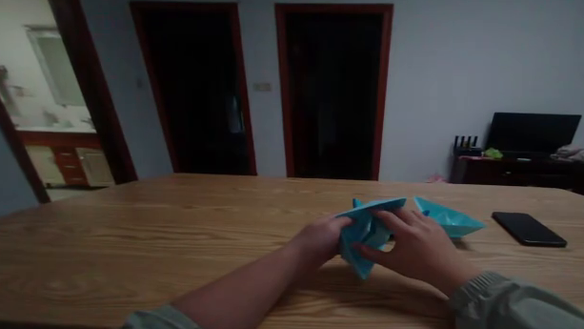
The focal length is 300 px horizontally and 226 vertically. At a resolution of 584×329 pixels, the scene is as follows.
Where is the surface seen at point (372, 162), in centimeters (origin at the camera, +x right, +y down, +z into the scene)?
(73.6, -3.1, 267.0)

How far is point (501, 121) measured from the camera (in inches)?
85.11

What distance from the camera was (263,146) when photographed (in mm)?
2824

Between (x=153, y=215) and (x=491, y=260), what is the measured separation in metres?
0.65

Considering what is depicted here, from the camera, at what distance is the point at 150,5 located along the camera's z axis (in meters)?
2.53

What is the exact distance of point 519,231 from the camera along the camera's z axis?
0.47 meters

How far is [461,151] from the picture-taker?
7.488ft

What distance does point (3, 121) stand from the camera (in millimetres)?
1987

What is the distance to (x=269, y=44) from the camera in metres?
2.60

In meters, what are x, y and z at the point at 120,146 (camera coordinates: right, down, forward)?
(-1.256, -0.143, 2.676)

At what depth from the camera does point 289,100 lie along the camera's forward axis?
2.77m

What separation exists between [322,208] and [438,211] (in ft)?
0.84

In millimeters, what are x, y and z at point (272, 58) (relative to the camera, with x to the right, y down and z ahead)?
(-111, -1066, 2653)

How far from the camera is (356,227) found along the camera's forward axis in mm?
365

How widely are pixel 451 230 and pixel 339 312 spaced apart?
29.5 cm

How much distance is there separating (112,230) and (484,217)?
2.364 feet
